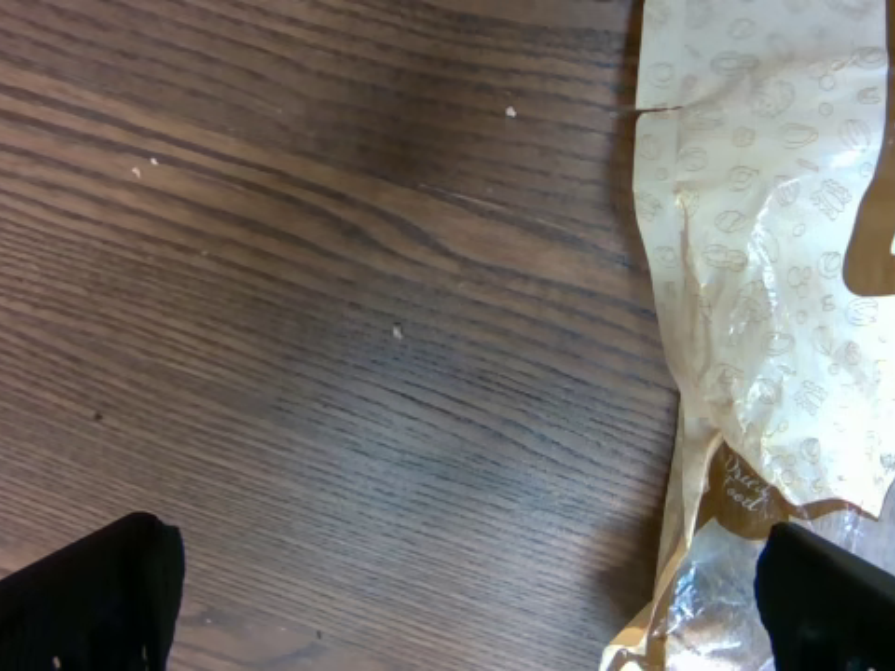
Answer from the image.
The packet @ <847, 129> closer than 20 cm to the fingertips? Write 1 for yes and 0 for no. 1
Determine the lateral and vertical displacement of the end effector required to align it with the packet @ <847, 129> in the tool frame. right 7.2 cm; up 5.8 cm
